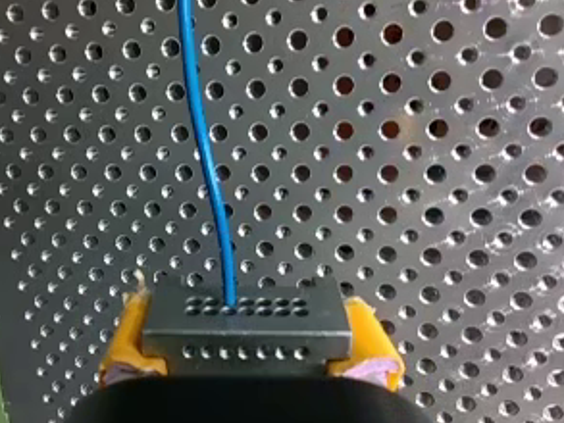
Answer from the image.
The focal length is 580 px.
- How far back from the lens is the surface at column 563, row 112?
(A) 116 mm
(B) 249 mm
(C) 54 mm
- (B) 249 mm
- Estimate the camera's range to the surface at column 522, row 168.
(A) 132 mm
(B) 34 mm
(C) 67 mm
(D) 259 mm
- (D) 259 mm
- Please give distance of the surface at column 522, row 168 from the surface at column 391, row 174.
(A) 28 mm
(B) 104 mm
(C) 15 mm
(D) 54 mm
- (D) 54 mm
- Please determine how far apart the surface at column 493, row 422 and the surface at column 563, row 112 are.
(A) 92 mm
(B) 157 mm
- (B) 157 mm
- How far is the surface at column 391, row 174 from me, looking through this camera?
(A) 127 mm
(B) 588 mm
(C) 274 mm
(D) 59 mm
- (C) 274 mm
